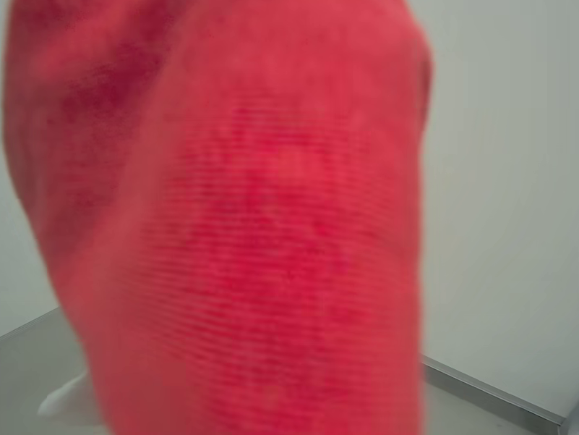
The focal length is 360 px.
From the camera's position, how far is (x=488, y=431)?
2.054 feet

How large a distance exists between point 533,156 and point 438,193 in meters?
0.136

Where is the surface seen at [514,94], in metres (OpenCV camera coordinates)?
(0.306, -0.167, 0.486)

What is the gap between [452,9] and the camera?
1.607 feet

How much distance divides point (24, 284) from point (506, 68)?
0.839 meters

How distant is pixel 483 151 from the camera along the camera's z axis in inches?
20.71

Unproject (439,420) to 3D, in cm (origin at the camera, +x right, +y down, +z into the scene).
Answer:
(27.4, 37.0, 63.6)

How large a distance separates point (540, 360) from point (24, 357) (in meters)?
0.937

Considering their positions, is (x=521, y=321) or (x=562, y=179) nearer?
(x=562, y=179)

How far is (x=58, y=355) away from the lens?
672 mm

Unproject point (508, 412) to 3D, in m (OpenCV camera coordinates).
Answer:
(0.416, 0.369, 0.658)

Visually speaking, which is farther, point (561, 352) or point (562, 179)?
point (561, 352)

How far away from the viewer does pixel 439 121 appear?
1.777 feet

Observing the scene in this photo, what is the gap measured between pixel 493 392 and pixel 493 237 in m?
0.303

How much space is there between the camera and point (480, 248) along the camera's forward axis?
57.0cm

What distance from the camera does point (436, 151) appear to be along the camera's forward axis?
558 millimetres

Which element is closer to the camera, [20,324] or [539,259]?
[539,259]

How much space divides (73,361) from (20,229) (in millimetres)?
273

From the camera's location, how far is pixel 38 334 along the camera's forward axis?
70.9cm

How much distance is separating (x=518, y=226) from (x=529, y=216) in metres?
0.021

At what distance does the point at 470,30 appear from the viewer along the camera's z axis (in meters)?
0.488
